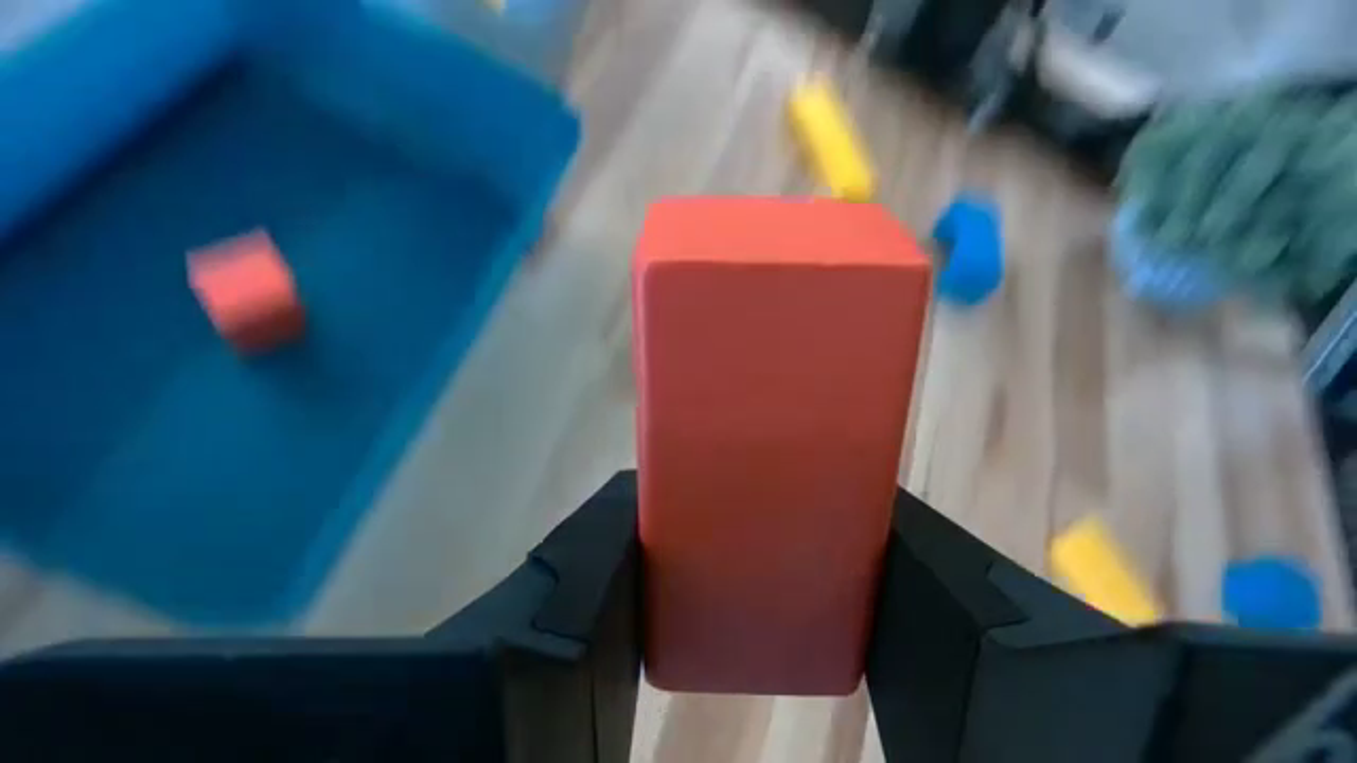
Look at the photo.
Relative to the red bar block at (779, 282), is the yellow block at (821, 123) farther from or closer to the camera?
farther
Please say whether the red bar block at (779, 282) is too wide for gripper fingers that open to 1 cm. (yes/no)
yes
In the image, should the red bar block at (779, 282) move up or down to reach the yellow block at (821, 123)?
up
